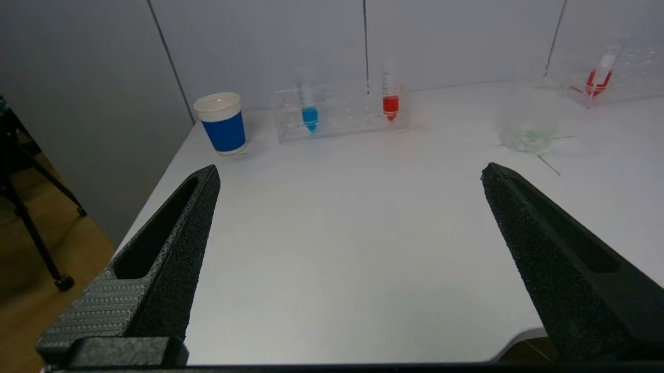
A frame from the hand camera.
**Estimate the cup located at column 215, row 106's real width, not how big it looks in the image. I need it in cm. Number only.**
6.6

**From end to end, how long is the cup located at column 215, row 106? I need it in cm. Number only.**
10.9

